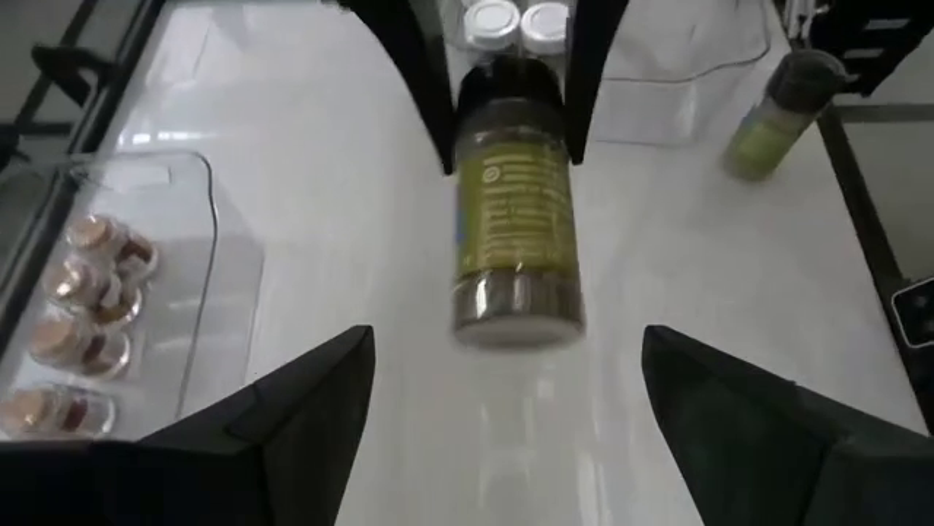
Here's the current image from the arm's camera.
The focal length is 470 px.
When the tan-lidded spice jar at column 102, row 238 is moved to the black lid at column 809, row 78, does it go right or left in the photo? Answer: right
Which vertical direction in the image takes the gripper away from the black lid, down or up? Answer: down
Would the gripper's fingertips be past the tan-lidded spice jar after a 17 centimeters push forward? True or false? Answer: false
